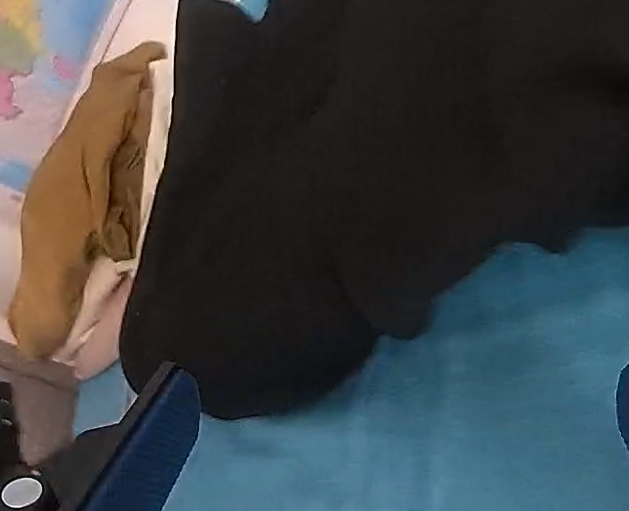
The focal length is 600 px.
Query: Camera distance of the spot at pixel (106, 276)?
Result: 0.493 m
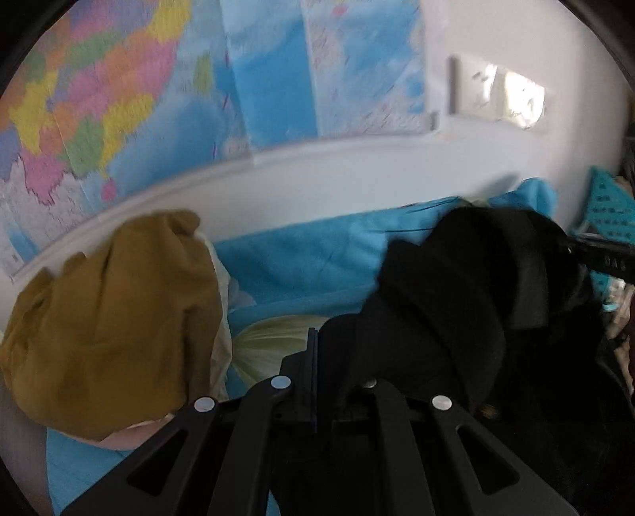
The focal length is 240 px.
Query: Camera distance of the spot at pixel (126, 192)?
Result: 0.223 m
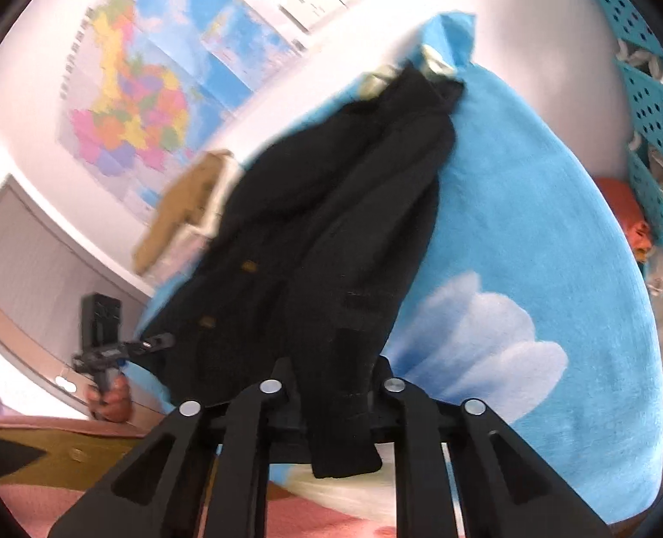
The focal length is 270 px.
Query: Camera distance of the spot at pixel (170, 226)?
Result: 0.451 m
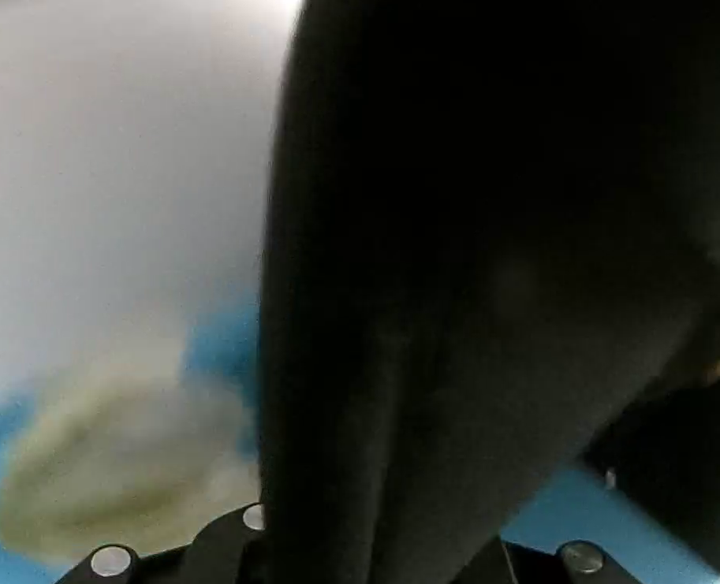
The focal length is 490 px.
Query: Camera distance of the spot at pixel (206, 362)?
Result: 0.179 m
